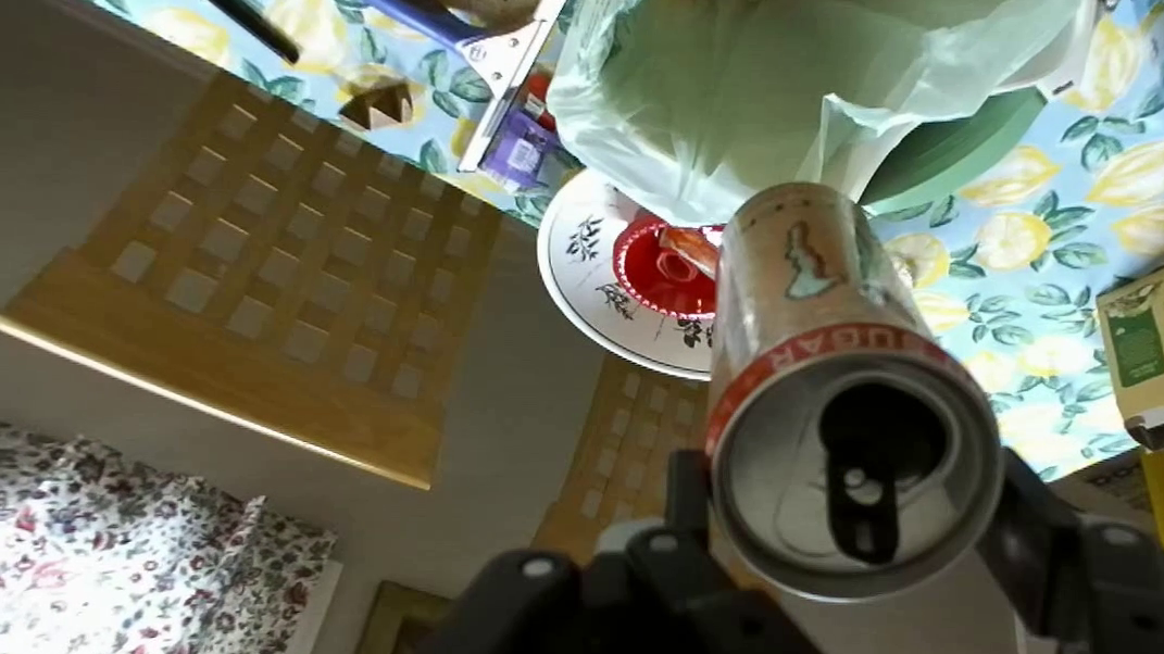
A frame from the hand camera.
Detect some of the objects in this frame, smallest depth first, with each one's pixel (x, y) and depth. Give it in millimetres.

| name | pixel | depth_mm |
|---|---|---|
| green plastic container | [935, 161] | 447 |
| white plastic bag | [693, 109] | 482 |
| white plate | [579, 229] | 783 |
| red bowl | [660, 279] | 846 |
| wooden chair | [273, 271] | 885 |
| wooden chair | [637, 416] | 1183 |

